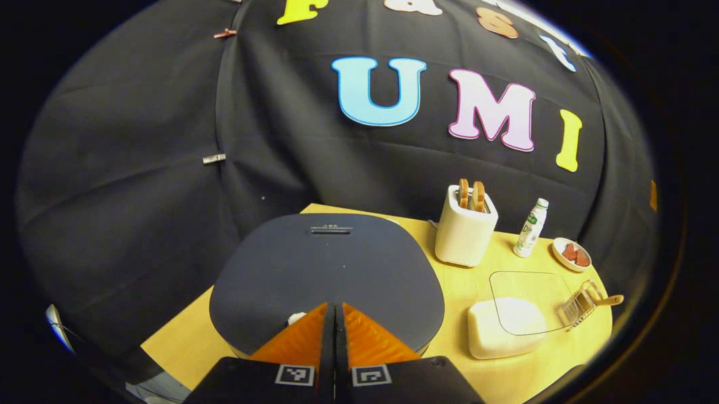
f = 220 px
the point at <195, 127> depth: 60.3 centimeters
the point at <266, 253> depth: 18.5 centimeters
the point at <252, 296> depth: 13.2 centimeters
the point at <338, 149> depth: 76.0 centimeters
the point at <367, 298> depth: 14.4 centimeters
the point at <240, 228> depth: 91.9 centimeters
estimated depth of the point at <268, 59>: 61.9 centimeters
